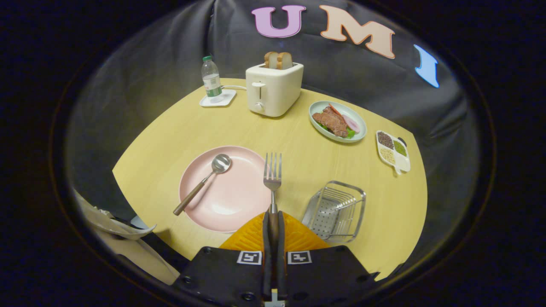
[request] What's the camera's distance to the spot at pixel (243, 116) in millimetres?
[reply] 432 mm
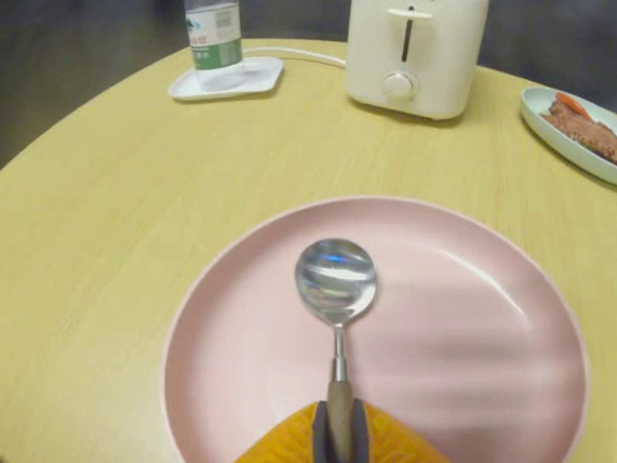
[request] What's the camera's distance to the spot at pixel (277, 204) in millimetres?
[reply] 256 mm
